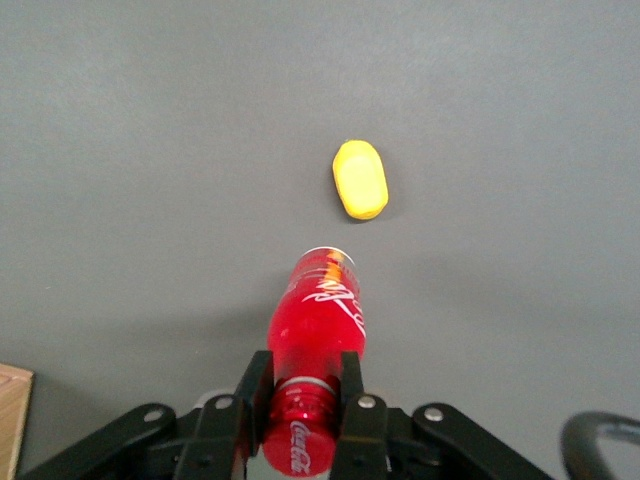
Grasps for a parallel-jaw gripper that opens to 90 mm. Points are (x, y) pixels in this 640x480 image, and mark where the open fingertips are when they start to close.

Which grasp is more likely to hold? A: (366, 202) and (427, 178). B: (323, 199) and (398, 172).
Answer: B

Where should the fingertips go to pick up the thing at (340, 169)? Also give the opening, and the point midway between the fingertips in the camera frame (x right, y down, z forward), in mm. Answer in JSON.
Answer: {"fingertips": [[327, 189], [390, 171]], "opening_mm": 70, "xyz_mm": [37, -65, 415]}

